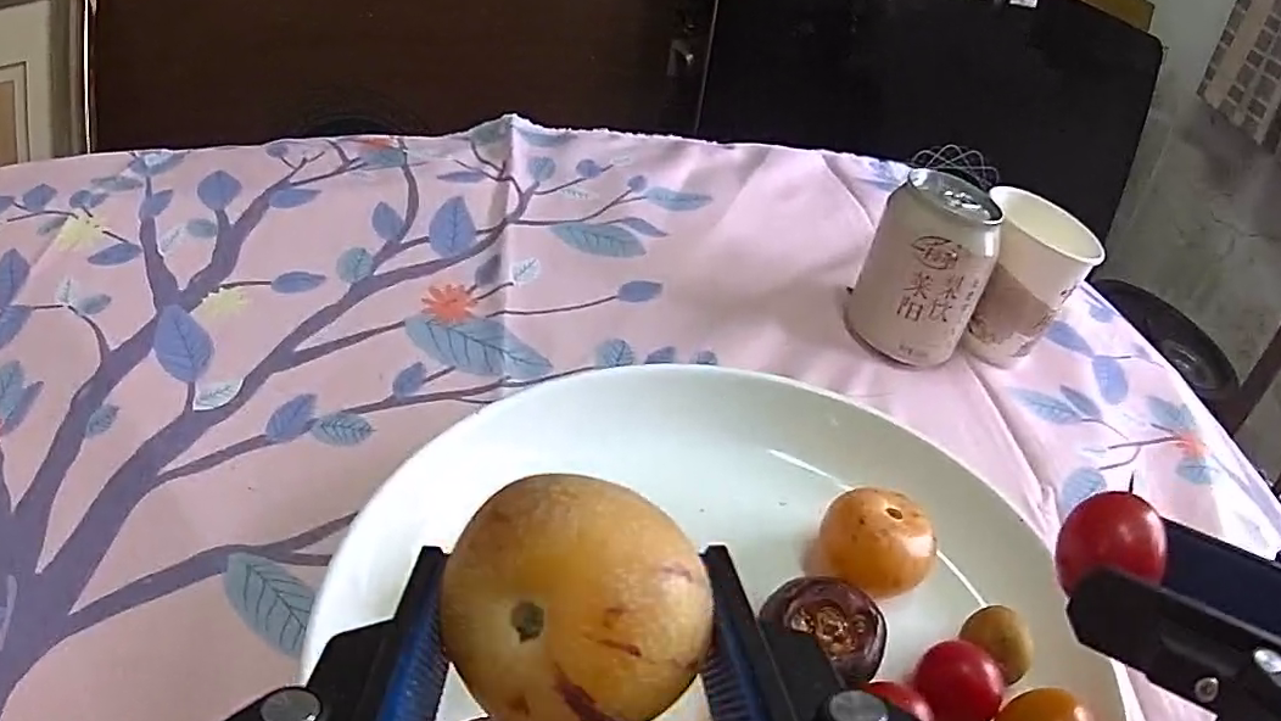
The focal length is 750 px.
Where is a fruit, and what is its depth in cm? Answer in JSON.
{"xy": [571, 591], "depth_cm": 9.4}
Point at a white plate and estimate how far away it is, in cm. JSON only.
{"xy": [748, 458], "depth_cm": 27.8}
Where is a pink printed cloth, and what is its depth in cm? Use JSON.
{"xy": [37, 481], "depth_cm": 23.3}
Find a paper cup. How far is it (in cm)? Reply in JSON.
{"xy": [1052, 250], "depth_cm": 31.7}
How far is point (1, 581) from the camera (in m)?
0.199
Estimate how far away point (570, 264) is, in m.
0.381
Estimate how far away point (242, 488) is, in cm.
25.0
